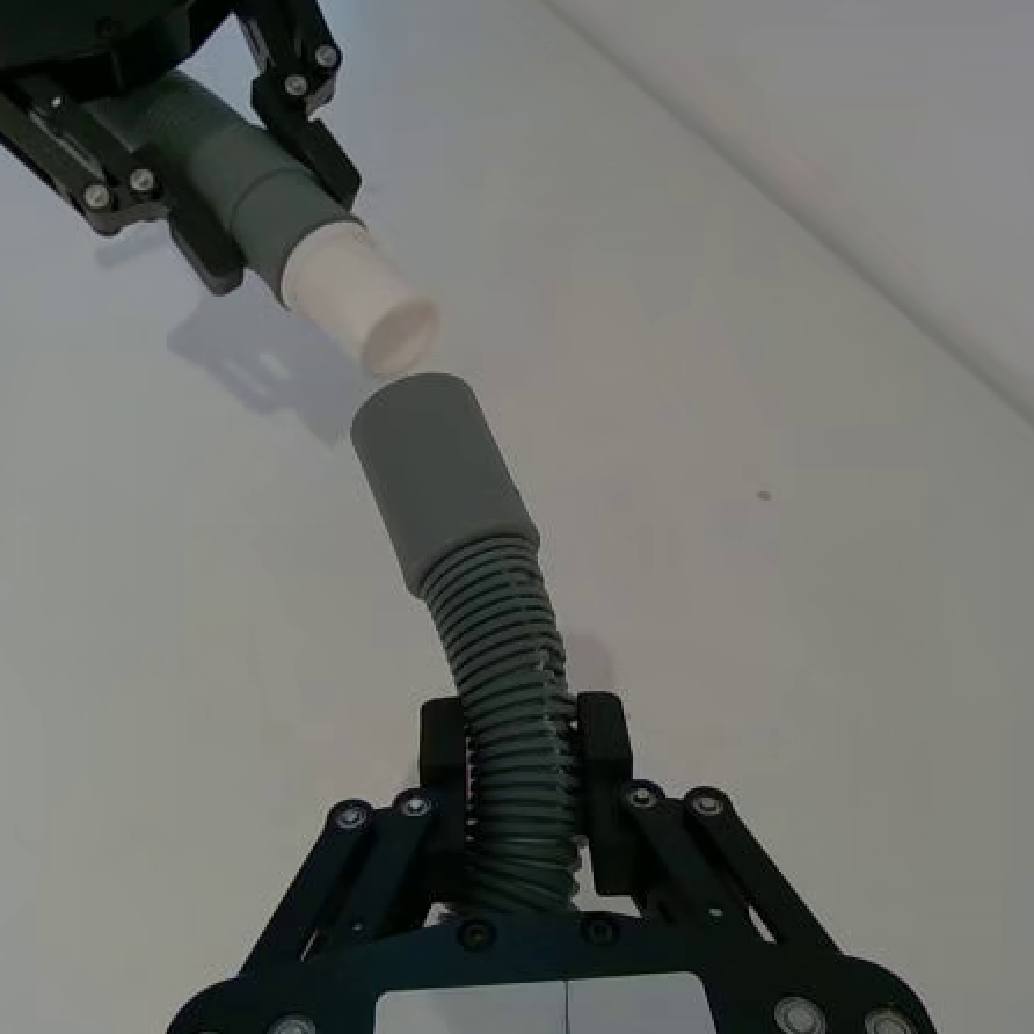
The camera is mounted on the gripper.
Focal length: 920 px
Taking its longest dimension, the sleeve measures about 1.4 inches.
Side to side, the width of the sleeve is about 0.8 inches.
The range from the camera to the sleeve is 7.5 inches.
